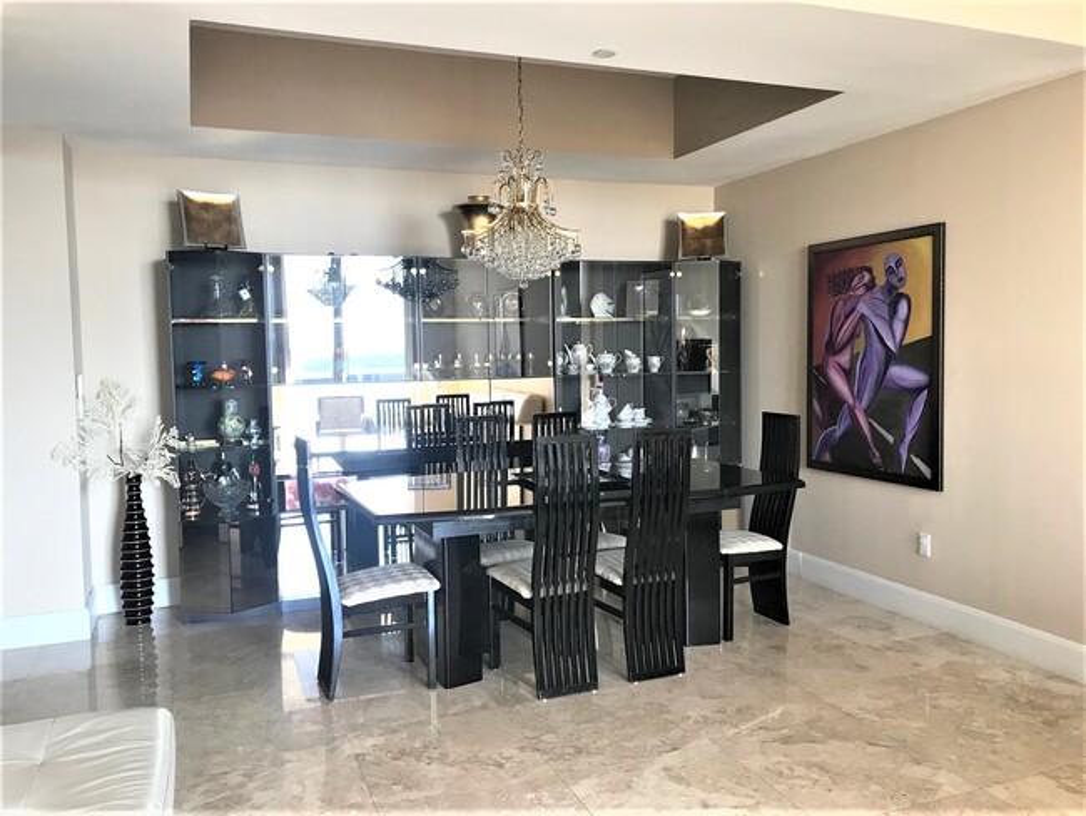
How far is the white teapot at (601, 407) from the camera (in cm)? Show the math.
Edges: (600, 385), (596, 429)
Physical size: about 29.8 cm
Size in the image = sqrt((600 - 596)^2 + (429 - 385)^2) = 44 px
Focal length: about 880 px
Distance = focal length * physical size / size in the image = 880 * 29.8 / 44 = 596.0 cm
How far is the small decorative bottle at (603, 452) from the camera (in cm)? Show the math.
Edges: (603, 434), (605, 470)
Physical size: about 20.9 cm
Size in the image = sqrt((605 - 603)^2 + (470 - 434)^2) = 36 px
Distance = focal length * physical size / size in the image = 880 * 20.9 / 36 = 510.9 cm
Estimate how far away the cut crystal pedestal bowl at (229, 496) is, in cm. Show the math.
Edges: (203, 489), (249, 489)
Physical size: about 26.3 cm
Size in the image = 249 - 203 = 46 px
Distance = focal length * physical size / size in the image = 880 * 26.3 / 46 = 503.1 cm
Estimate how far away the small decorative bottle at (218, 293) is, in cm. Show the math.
Edges: (218, 274), (218, 318)
Physical size: about 25.2 cm
Size in the image = 318 - 274 = 44 px
Distance = focal length * physical size / size in the image = 880 * 25.2 / 44 = 504.0 cm
